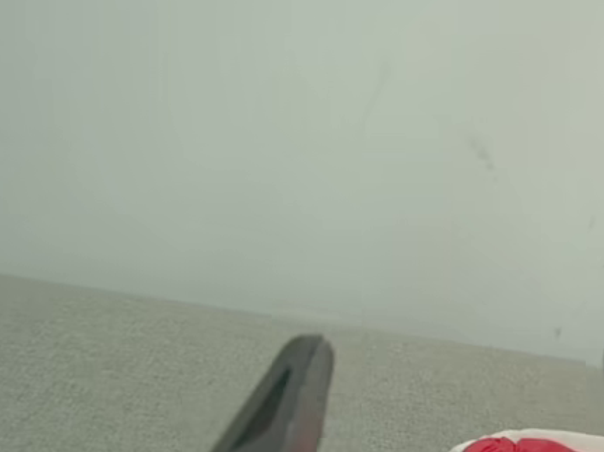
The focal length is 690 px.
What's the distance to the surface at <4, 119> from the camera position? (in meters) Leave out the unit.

0.670

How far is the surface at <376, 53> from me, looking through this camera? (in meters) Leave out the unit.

0.626

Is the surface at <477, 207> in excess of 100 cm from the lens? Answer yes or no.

No

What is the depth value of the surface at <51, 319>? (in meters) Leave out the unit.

0.401

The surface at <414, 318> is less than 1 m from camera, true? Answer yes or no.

Yes

